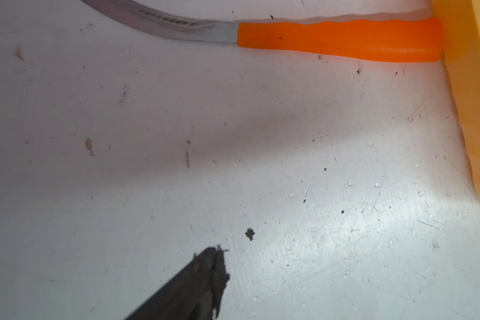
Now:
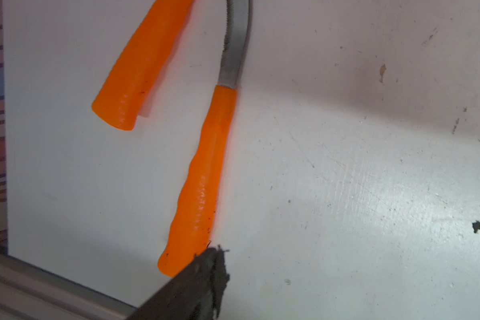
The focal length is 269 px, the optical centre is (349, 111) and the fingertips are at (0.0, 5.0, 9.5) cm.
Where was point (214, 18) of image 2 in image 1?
out of view
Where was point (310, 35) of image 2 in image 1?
out of view
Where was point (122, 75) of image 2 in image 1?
out of view
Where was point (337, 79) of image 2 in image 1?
[39, 174]
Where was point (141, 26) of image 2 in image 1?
out of view
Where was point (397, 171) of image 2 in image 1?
[153, 229]
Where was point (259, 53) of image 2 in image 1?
out of view
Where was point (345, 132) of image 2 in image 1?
[75, 223]
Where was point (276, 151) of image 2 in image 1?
out of view
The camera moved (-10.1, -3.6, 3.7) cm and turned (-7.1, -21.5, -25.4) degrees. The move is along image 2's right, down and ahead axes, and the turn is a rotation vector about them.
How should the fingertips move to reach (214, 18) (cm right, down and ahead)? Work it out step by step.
Same point in image 1: out of view, so can't triangulate
Estimated depth ≈ 19.2 cm
Right of the camera ≈ -9.6 cm
Down from the camera ≈ -6.2 cm
Offset = (right, down, depth) - fingertips = (-9.6, -6.2, 19.2) - (0.0, 5.0, 9.5) = (-9.6, -11.2, 9.7) cm
Would the fingertips close on that exact spot? no
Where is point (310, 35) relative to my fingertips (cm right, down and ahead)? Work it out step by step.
Same point in image 1: out of view, so can't triangulate
Estimated depth ≈ 18.1 cm
Right of the camera ≈ -2.6 cm
Down from the camera ≈ -4.8 cm
Offset = (right, down, depth) - fingertips = (-2.6, -4.8, 18.1) - (0.0, 5.0, 9.5) = (-2.6, -9.8, 8.6) cm
Would the fingertips close on that exact spot? no
